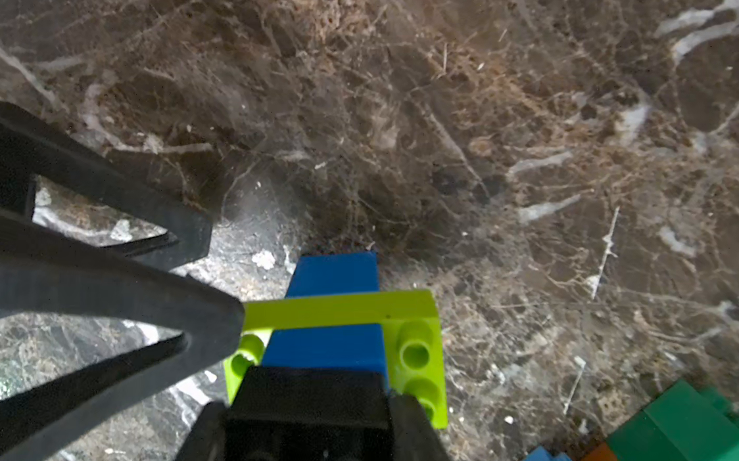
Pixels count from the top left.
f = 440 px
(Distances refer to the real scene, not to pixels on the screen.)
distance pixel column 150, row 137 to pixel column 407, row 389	5.2 in
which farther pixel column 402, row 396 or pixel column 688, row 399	Pixel column 688, row 399
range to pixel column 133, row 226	7.1 in
